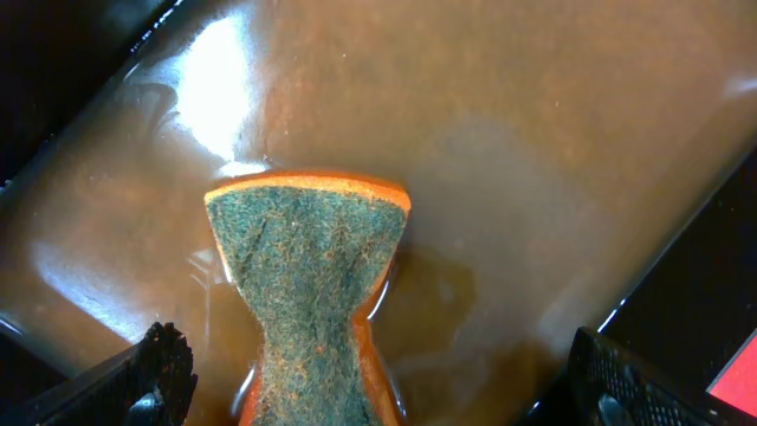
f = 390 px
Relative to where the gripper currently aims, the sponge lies 1.7 cm left and 2.6 cm up.
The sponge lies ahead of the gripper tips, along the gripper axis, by 1.6 cm.
